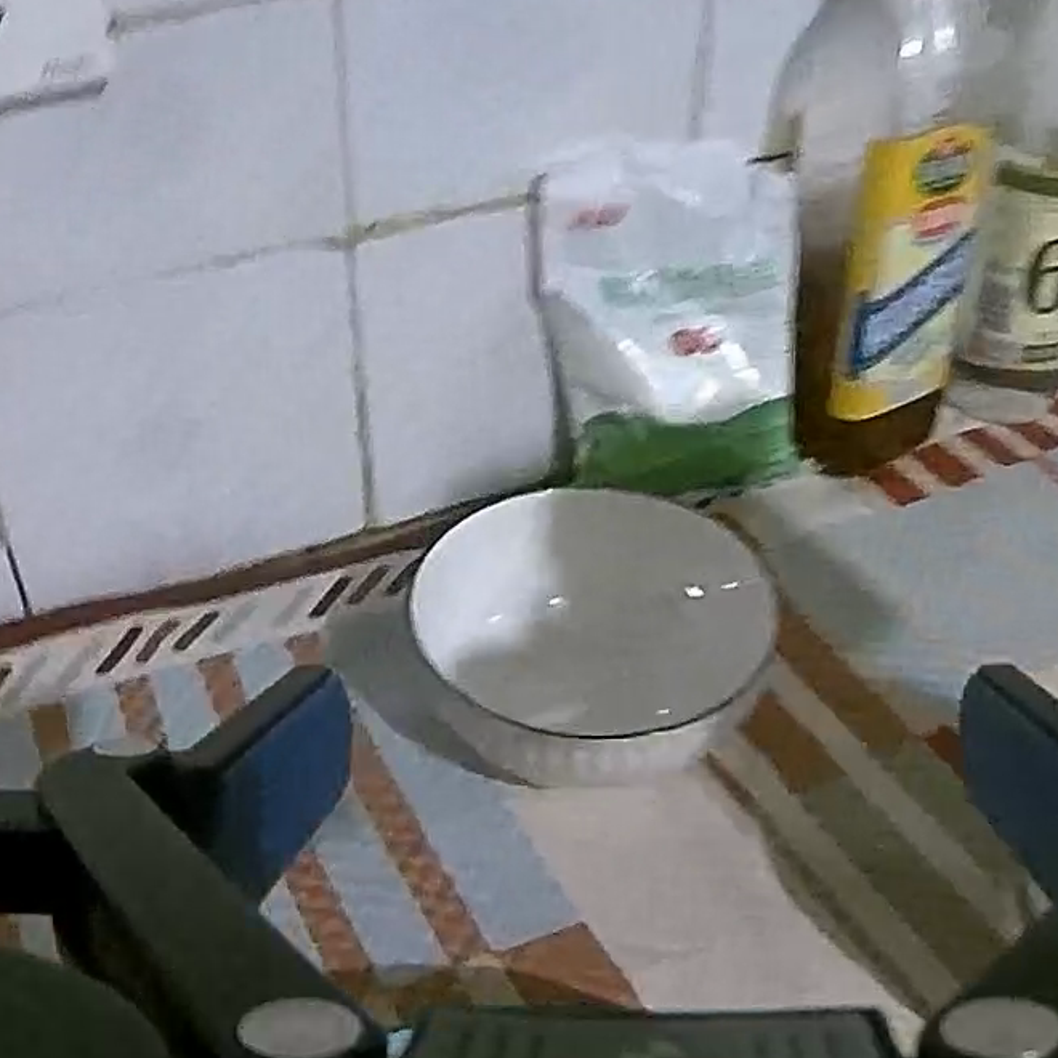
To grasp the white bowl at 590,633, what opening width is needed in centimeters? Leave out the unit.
11.4
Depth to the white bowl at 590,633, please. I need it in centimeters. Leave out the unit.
42.6
